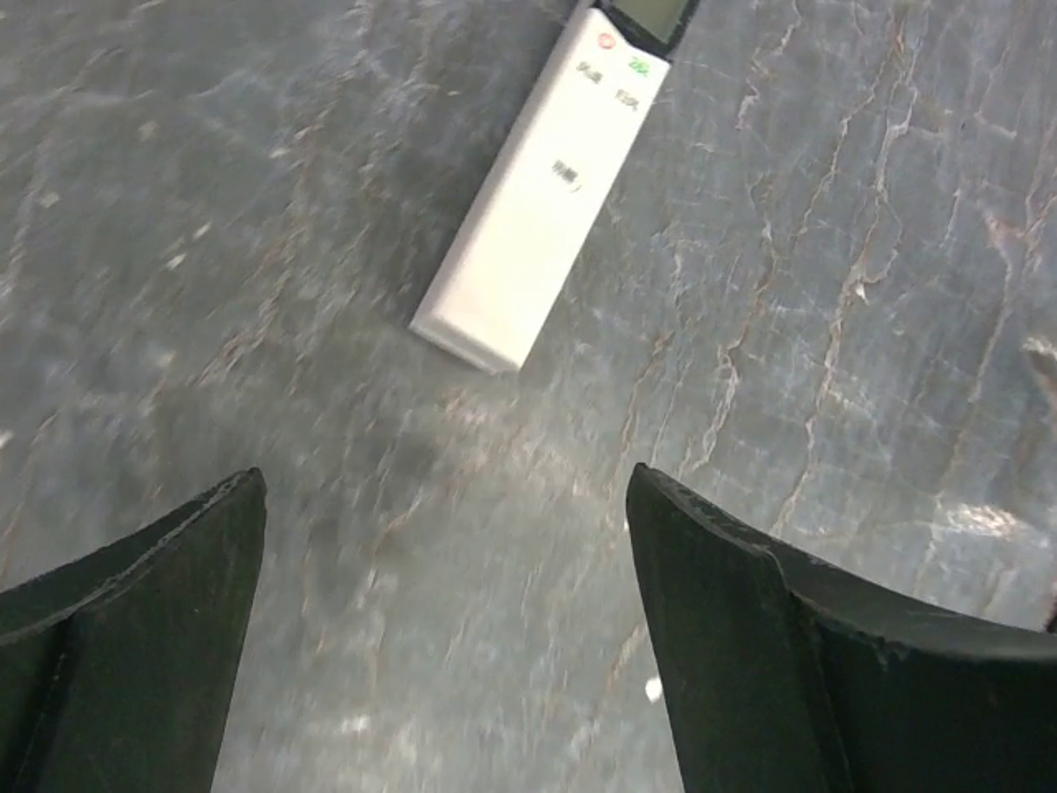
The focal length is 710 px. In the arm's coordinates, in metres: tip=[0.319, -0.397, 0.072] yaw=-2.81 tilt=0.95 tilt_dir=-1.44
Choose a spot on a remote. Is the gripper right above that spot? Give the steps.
Remote: pixel (540, 190)
Going straight down, the gripper lands at: (392, 475)
Offset right in the picture ~ 0.034 m
Offset up in the picture ~ 0.077 m
Picture right, in the arm's axes = (cos(yaw), sin(yaw)) = (cos(-2.81), sin(-2.81)) = (-0.946, -0.326)
Picture up, in the arm's axes = (-sin(yaw), cos(yaw)) = (0.326, -0.946)
Move = offset right * picture right + offset up * picture up = 0.034 * (-0.946, -0.326) + 0.077 * (0.326, -0.946) = (-0.007, -0.084) m
New position = tip + move = (0.319, -0.397) + (-0.007, -0.084) = (0.312, -0.481) m
Distance to move = sqrt((-0.007)**2 + (-0.084)**2) = 0.084 m
Lined up (within 0.02 m)? 0.084 >= 0.02, so no
